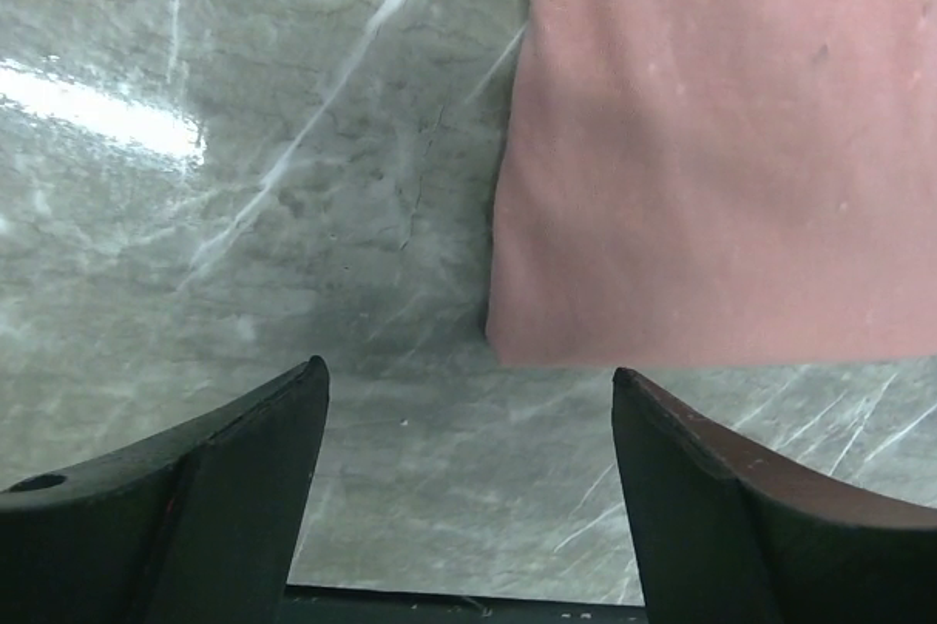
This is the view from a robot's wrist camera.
With respect to the gripper tips, the lateral displacement of the pink cloth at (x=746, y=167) is 0.079 metres right.
Measured along the approach axis, the fingertips are short of the pink cloth by 0.062 metres.
